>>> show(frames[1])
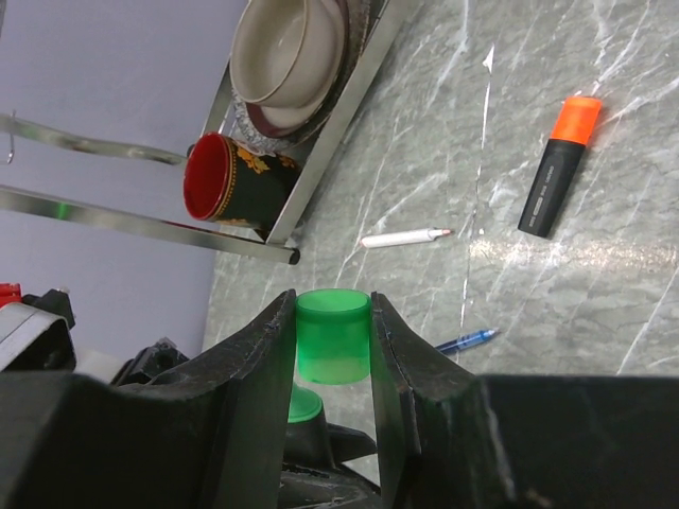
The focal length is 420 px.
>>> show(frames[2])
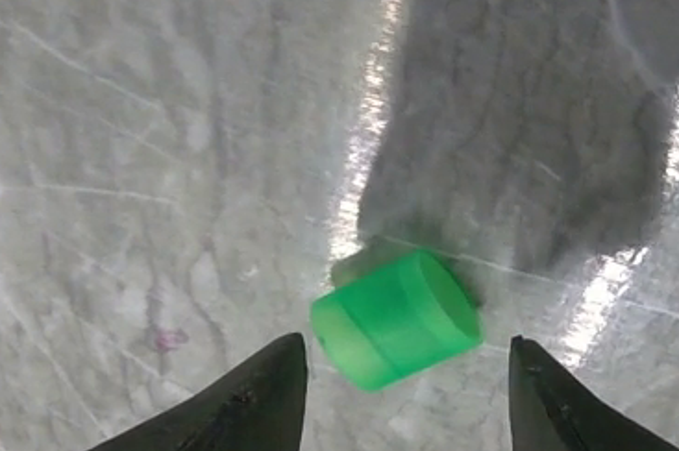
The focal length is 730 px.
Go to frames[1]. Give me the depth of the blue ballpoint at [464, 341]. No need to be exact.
Approx. 35 centimeters
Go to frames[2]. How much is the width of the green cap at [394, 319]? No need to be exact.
Approx. 3 centimeters
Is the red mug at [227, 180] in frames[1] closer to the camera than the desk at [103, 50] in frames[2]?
No
